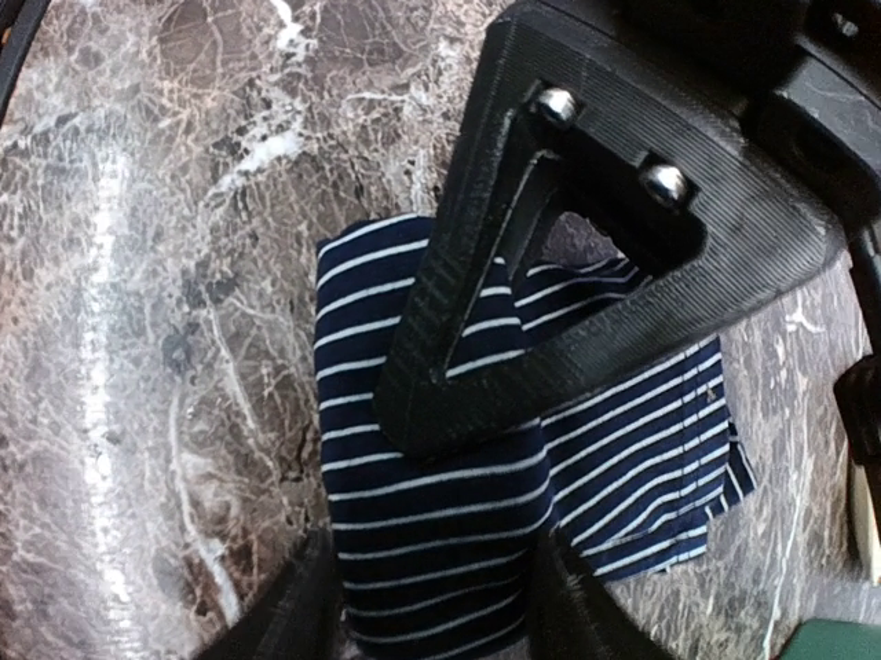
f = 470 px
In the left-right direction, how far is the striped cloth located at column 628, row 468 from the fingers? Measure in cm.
4.9 cm to the right
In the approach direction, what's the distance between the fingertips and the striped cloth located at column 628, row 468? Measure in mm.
19 mm
